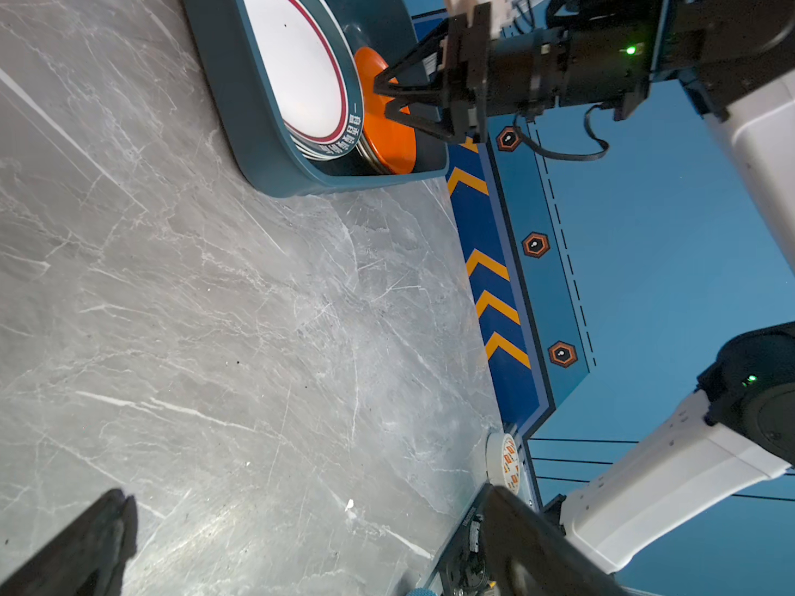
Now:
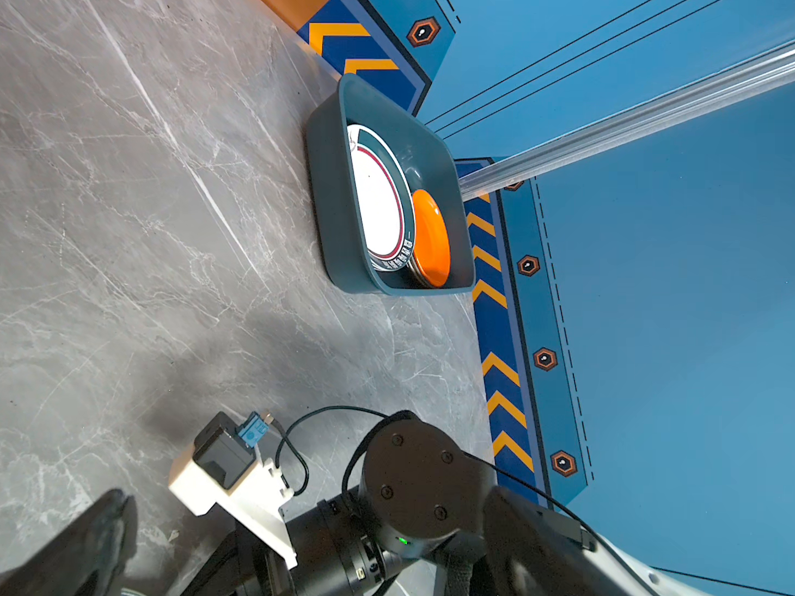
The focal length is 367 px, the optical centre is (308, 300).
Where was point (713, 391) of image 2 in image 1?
[729, 244]
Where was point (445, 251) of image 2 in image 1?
[408, 129]
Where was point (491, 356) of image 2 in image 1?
[476, 253]
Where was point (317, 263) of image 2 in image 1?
[224, 161]
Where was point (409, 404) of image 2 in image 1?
[383, 326]
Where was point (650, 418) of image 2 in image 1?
[656, 289]
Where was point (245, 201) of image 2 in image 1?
[70, 68]
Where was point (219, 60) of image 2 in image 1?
out of view
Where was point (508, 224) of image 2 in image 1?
hidden
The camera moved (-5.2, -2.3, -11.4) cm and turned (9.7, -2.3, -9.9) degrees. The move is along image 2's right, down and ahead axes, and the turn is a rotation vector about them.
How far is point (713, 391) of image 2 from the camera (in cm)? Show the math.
In image 1: (729, 244)
Lens distortion: small
With the camera's turn undone = (729, 244) rotated by (-9.7, 2.3, 9.9) degrees = (765, 383)
Parallax in x = 765 − 713 = 52 px
Pixels from centre = 765 − 308 = 457 px
Depth = (focal length × move right − pixels from centre × move ahead) / parallax = (367 × (-5.2) − 457 × (-11.4)) / 52 = (-1908.4 − (-5209.8)) / 52 = 3301.4 / 52 = 63.5 cm
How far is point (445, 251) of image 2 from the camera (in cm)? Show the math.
In image 1: (408, 129)
Lens distortion: small, but non-square pixels can throw off triangulation
Depth by eye ≈ 63.4 cm
